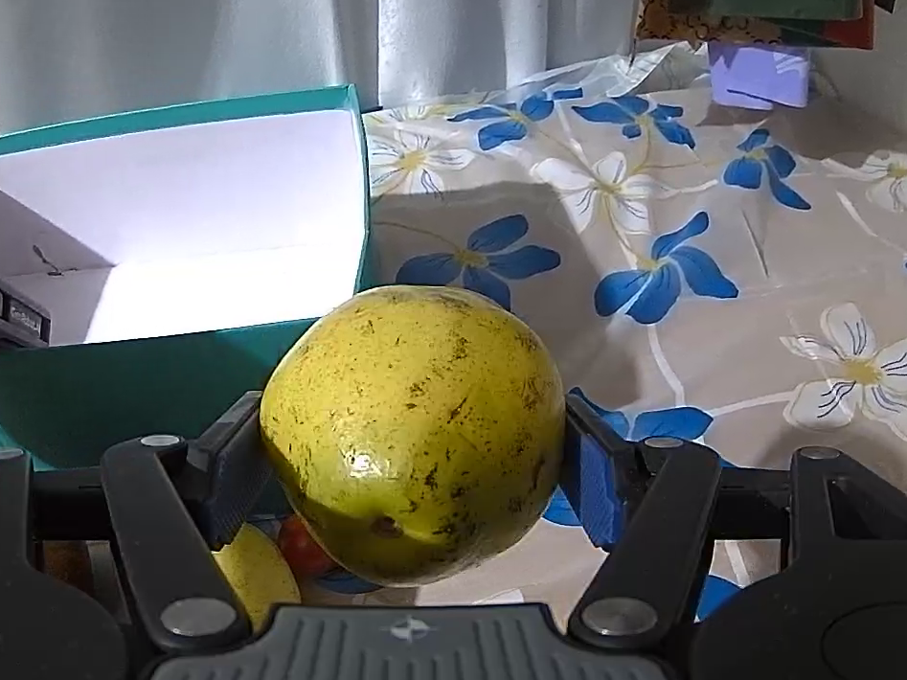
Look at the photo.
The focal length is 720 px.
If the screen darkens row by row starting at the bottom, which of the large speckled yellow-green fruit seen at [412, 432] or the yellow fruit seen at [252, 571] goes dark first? The yellow fruit
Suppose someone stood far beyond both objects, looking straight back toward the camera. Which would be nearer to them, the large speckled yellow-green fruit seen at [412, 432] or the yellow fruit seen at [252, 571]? The yellow fruit
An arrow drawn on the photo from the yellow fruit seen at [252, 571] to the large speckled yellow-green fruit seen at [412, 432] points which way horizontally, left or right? Right
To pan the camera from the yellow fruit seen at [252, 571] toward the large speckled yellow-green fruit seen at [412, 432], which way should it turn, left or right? Right
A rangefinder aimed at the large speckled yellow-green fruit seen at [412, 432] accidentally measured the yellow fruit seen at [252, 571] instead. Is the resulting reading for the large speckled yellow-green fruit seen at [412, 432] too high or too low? Too high
